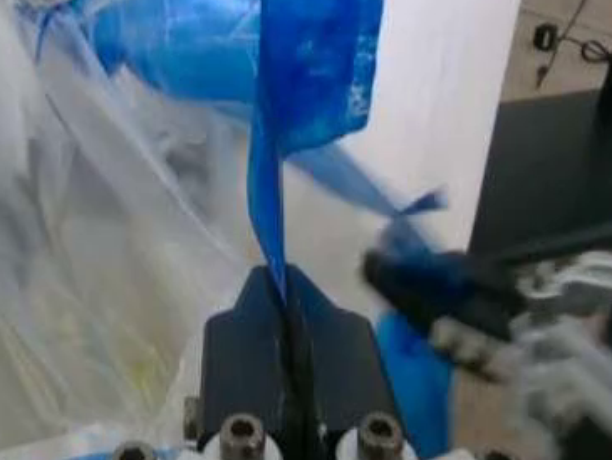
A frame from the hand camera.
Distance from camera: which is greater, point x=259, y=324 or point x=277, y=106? Point x=277, y=106
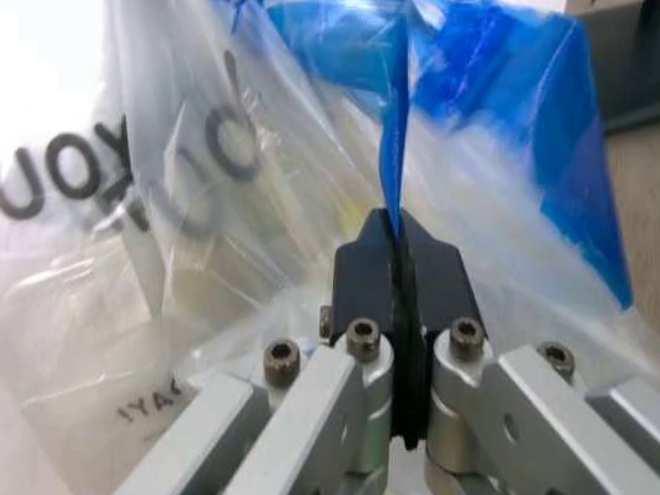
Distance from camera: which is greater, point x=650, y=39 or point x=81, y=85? Point x=650, y=39
